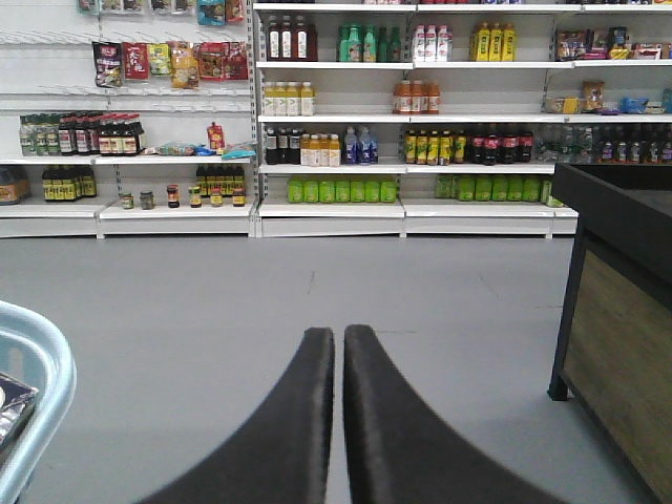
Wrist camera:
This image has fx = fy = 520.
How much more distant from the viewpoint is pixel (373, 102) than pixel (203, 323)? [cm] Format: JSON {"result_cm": 115}
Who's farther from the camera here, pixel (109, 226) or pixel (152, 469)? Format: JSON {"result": "pixel (109, 226)"}
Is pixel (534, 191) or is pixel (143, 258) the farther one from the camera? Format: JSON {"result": "pixel (534, 191)"}
